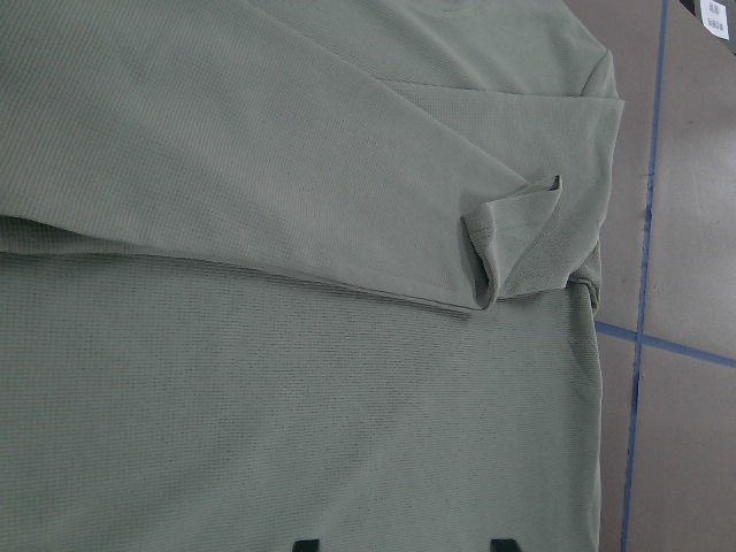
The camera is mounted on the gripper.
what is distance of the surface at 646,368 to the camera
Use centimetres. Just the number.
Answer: 54.7
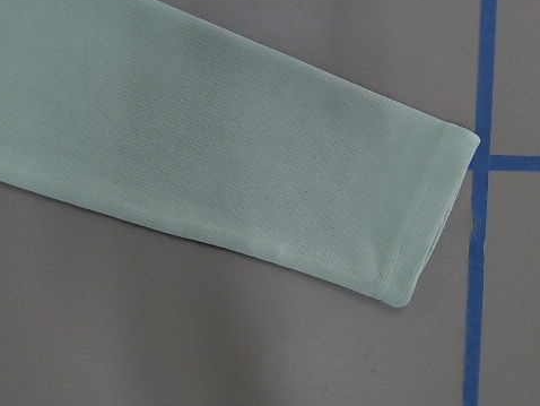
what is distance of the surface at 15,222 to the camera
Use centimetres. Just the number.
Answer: 34.6
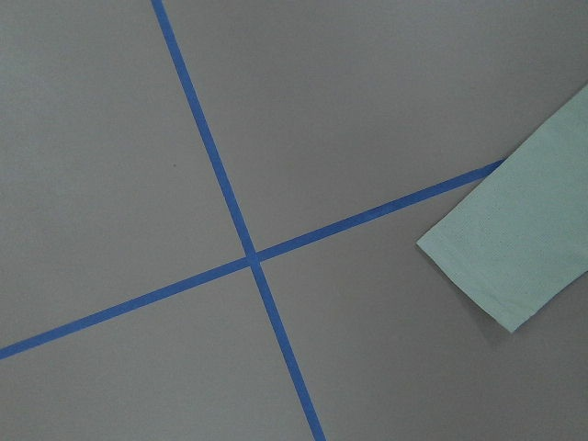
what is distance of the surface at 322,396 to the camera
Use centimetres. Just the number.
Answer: 40.6
